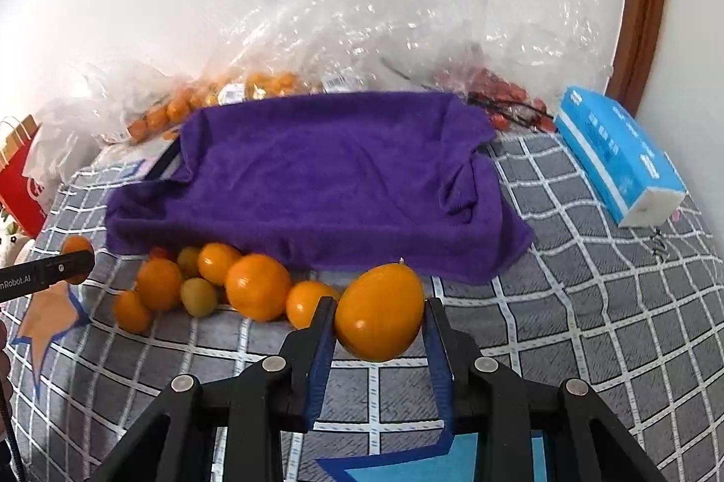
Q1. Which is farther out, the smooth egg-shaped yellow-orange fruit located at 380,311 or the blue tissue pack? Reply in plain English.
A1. Depth comparison of the smooth egg-shaped yellow-orange fruit located at 380,311 and the blue tissue pack: the farther is the blue tissue pack.

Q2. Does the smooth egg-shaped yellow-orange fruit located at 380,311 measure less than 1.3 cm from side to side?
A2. No.

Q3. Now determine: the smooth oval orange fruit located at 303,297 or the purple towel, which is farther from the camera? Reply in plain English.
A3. Between the smooth oval orange fruit located at 303,297 and the purple towel, the object deeper in the scene is the purple towel.

